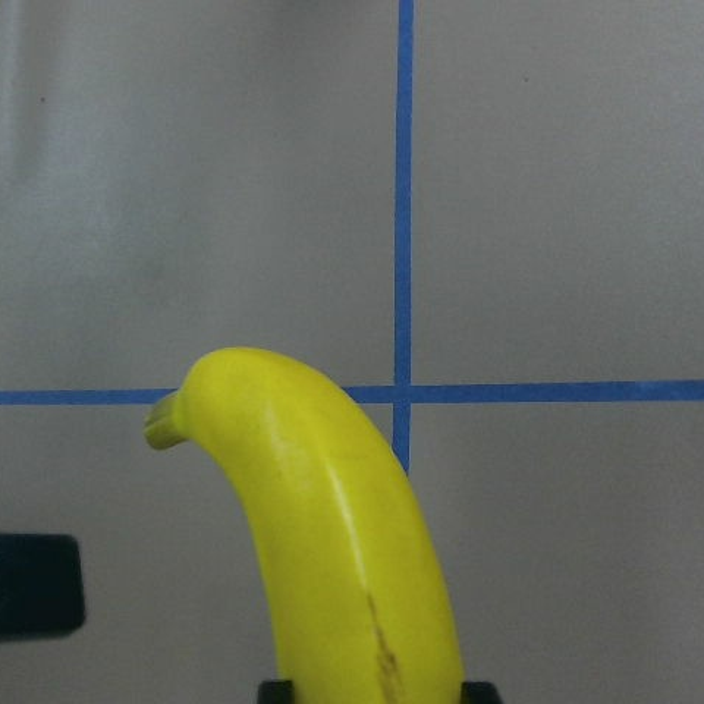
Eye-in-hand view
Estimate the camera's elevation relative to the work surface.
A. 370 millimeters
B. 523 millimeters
A.
